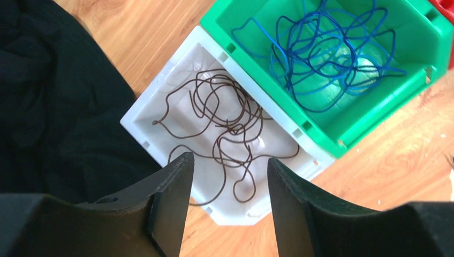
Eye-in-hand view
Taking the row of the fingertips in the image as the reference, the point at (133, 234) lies below it.
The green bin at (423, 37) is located 17.0 centimetres from the end effector's fingertips.
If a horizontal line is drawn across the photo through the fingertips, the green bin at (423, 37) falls above it.
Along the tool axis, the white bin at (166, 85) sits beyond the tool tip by 9.0 centimetres.
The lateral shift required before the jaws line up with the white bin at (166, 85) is 6.3 centimetres left.
